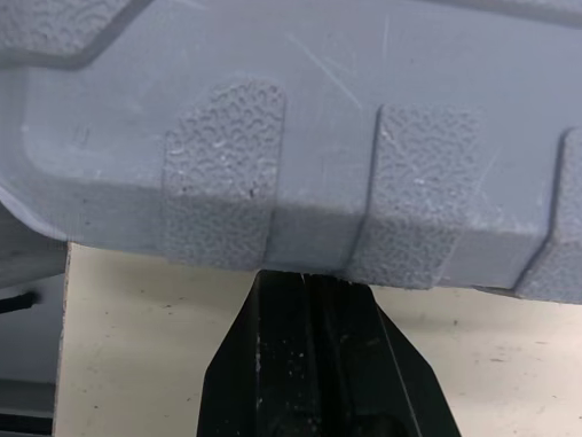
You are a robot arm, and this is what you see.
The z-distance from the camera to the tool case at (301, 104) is 6 centimetres.
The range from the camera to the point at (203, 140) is 5 centimetres.
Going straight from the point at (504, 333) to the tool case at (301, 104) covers 10 centimetres.
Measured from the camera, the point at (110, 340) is 11 centimetres away.
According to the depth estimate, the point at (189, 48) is 6 centimetres from the camera.
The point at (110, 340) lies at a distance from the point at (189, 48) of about 9 centimetres.
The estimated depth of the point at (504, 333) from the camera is 13 centimetres.
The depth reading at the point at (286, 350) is 6 centimetres.
